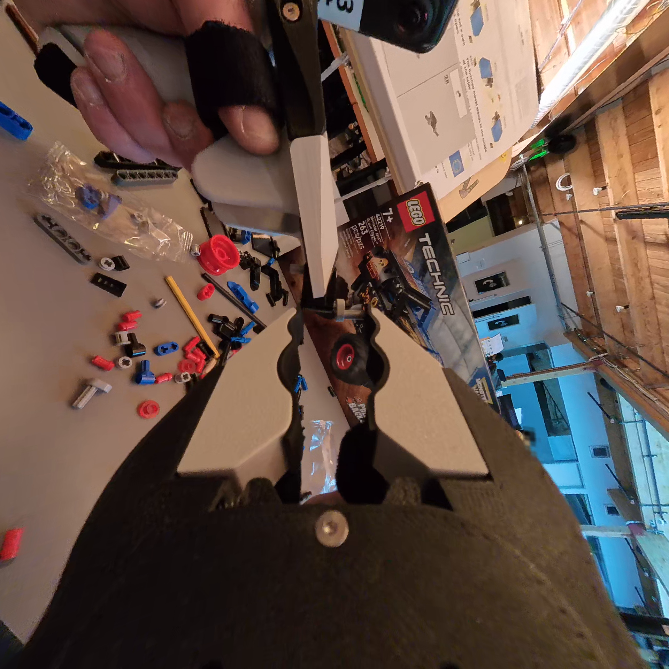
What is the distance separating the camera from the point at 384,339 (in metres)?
0.106

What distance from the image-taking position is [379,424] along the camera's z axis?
0.073 m

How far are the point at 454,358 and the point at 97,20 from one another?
1.127ft

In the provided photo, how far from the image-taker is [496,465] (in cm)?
6.4

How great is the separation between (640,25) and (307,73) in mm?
4831

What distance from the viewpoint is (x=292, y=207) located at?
123mm

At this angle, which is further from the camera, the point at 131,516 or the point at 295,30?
the point at 295,30

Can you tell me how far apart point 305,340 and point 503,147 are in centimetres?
44.2

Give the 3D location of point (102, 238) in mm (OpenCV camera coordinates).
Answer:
(-150, -62, 181)

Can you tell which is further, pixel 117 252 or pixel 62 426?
pixel 117 252

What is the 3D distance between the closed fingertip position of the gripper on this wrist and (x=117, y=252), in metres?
0.155

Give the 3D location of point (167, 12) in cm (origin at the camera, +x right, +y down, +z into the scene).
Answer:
(-6.5, -12.5, 10.9)

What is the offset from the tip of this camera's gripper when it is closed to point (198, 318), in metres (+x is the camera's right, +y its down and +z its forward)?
(-0.111, 0.002, 0.077)

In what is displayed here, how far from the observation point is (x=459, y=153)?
409 millimetres

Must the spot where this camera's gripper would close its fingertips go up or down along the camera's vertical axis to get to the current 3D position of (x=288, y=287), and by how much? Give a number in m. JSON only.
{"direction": "up", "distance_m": 0.045}

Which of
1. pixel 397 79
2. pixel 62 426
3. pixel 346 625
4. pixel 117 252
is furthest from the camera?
pixel 397 79

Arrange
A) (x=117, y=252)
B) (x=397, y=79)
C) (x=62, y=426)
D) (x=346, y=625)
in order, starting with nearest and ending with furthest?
(x=346, y=625), (x=62, y=426), (x=117, y=252), (x=397, y=79)

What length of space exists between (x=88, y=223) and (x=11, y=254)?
4.5cm

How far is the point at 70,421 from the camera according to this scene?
0.476 feet

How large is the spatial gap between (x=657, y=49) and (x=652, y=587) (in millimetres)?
7630

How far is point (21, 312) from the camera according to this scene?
5.49 inches

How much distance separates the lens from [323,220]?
122mm

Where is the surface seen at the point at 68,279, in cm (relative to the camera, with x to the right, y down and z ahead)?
(-15.2, -3.1, 16.0)

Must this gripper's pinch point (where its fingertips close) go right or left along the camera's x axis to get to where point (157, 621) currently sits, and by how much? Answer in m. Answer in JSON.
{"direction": "left", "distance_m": 0.025}

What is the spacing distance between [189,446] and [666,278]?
6.381 m

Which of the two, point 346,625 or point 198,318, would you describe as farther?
point 198,318

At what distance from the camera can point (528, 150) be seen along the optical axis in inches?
194.33
